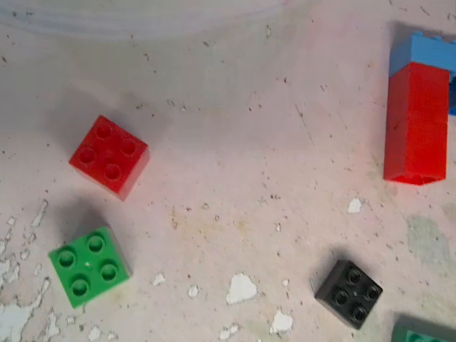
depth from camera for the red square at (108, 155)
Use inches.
9.8

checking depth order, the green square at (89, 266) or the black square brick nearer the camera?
green square

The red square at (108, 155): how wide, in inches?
1.4

